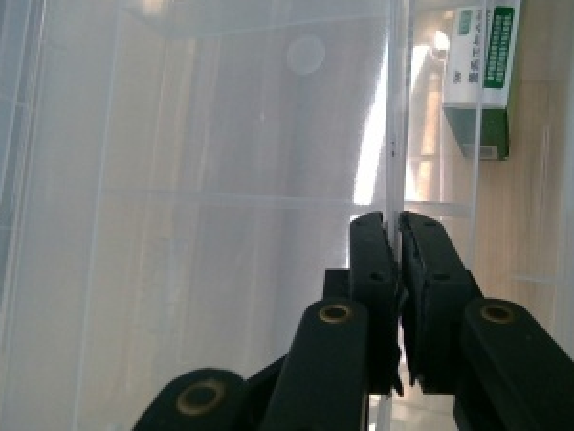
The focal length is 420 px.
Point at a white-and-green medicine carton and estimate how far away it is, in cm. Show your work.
Position in the image: (473, 83)
Edges: (447, 72), (511, 77)
Size in the image = sqrt((511 - 447)^2 + (77 - 72)^2) = 64 px
Real size: about 2.7 cm
Depth = focal length * real size / size in the image = 420 * 2.7 / 64 = 17.7 cm
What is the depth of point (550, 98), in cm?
25.6
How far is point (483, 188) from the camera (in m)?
0.265
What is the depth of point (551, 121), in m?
0.255
